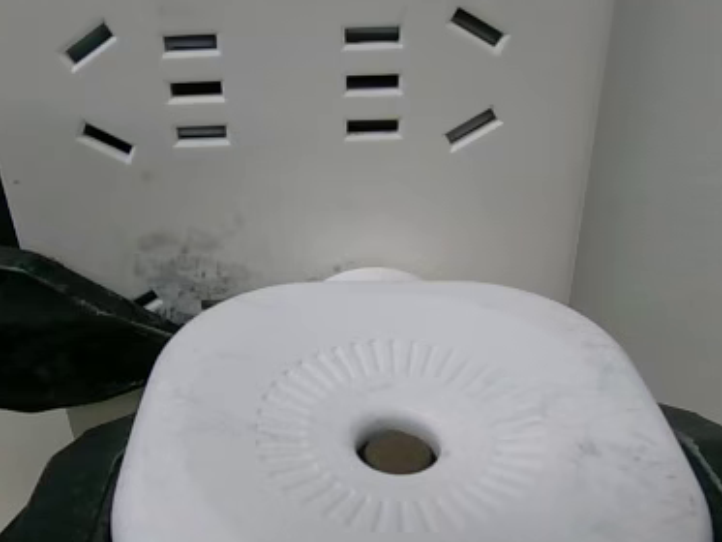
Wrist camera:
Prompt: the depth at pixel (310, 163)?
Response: I'd estimate 4.3 inches.

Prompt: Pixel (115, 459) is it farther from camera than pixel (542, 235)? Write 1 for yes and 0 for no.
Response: 0

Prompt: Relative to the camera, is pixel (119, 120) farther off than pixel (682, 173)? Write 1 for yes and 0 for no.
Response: 0

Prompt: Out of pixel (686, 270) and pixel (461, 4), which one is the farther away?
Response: Pixel (686, 270), by depth.

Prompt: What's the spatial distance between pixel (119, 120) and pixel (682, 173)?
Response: Roughly 3.9 inches.

